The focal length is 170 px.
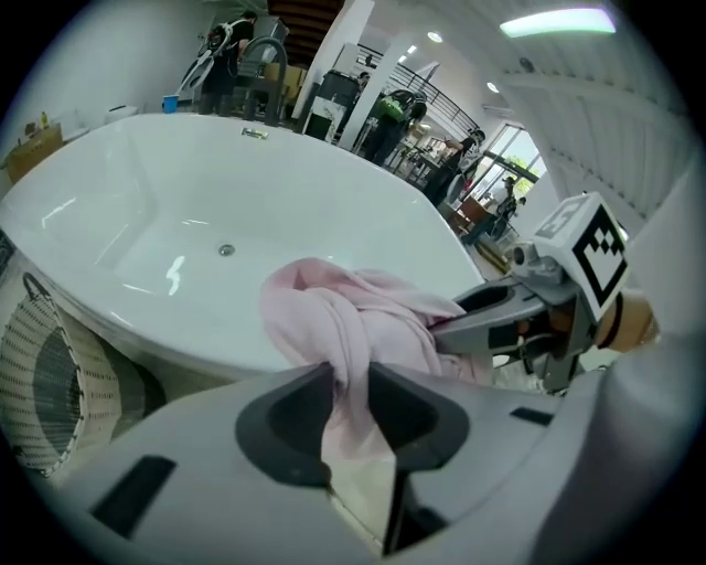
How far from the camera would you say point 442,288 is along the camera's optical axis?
0.458 m

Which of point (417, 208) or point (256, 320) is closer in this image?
point (256, 320)

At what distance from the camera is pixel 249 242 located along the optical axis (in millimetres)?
666

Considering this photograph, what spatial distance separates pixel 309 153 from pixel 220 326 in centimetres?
67.8

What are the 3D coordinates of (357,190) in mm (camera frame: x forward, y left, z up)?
(626, -34, 375)

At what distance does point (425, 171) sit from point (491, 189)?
4.925 m

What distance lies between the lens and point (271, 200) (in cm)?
59.9

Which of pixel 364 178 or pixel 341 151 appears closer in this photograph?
pixel 341 151

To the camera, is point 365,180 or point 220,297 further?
point 365,180

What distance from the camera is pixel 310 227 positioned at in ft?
2.305

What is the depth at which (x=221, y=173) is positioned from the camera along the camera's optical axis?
48.5 centimetres

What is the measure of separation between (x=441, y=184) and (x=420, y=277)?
2.354 metres

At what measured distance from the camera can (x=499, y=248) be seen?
11.276 feet

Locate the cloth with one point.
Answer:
(353, 315)

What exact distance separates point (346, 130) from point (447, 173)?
156.6 centimetres

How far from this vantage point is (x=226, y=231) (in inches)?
25.04

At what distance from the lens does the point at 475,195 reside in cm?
507.6

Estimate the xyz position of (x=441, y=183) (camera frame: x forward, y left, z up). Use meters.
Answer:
(2.031, -1.344, 1.437)
